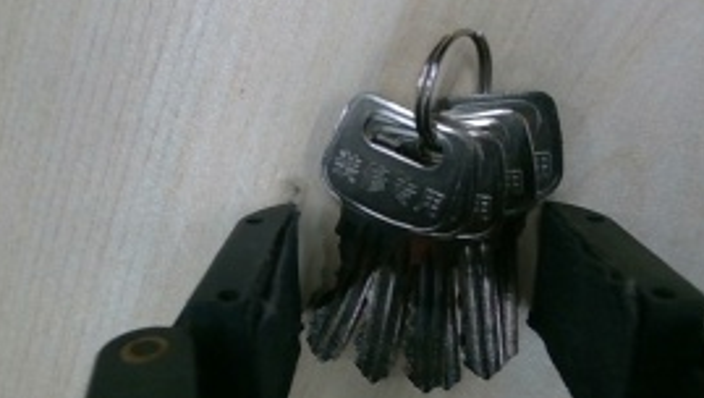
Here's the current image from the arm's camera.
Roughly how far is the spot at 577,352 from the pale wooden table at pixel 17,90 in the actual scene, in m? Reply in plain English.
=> The distance from the spot at 577,352 to the pale wooden table at pixel 17,90 is 0.106 metres.
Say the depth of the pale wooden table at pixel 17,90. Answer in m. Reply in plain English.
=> The pale wooden table at pixel 17,90 sits 0.107 metres from the camera.
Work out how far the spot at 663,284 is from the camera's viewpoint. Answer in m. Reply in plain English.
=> Looking through the camera, the spot at 663,284 is about 0.067 metres away.
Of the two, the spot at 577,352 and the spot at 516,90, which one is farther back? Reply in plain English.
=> As for the spot at 577,352 and the spot at 516,90, the farther away is the spot at 516,90.
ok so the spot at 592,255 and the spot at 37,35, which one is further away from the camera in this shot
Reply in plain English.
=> Between the spot at 592,255 and the spot at 37,35, the greater distance from the camera belongs to the spot at 37,35.
